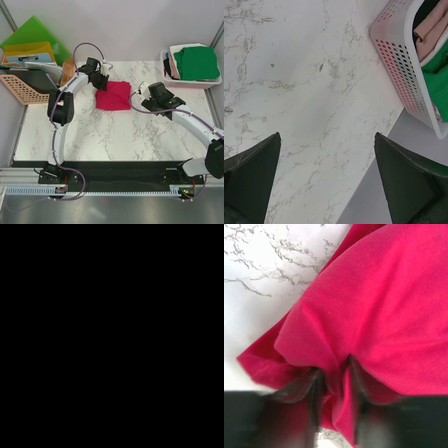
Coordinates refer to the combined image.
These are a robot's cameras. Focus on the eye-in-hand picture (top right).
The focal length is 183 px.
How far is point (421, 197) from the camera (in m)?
0.07
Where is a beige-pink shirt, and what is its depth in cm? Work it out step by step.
Location: (437, 25)
Edges: (424, 18), (443, 31)
Size in pixels = √((443 − 424)² + (31 − 18)²) = 23 px
True size ≈ 3.6 cm
Distance = focal length × true size ÷ size in pixels = 183 × 3.6 ÷ 23 = 28.6 cm
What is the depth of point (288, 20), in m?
0.24
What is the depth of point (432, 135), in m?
0.47
